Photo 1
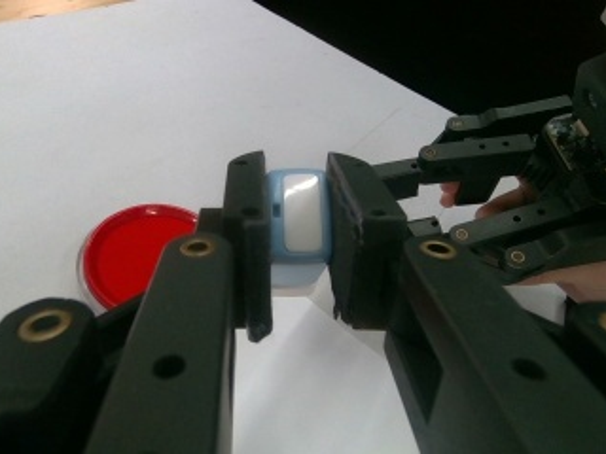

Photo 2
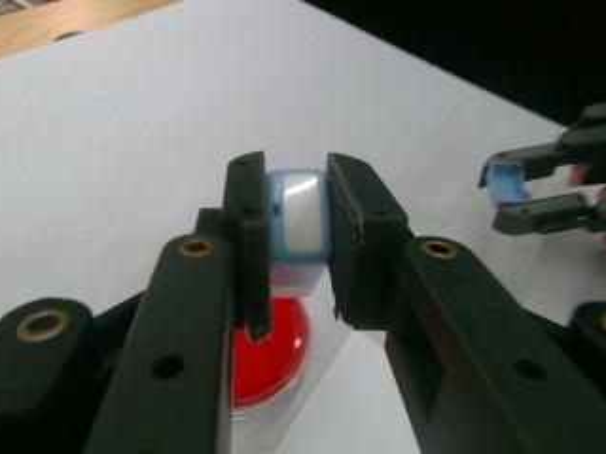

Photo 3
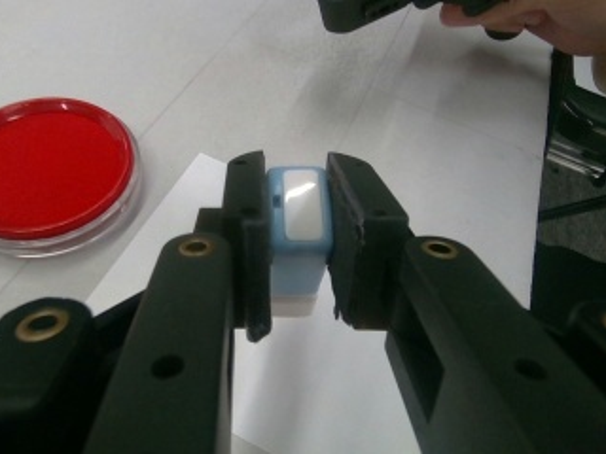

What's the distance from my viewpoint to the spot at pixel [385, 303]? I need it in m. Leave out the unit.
0.092
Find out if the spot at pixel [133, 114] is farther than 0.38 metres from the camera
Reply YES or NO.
NO
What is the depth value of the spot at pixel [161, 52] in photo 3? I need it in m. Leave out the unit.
0.238
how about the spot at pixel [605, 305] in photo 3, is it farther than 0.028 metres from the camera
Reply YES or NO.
YES
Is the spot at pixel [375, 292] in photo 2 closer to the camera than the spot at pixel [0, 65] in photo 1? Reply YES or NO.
YES
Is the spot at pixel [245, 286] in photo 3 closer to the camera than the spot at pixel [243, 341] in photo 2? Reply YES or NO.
YES
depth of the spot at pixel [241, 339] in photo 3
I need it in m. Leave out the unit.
0.159
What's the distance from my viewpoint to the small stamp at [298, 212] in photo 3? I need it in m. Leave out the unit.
0.102
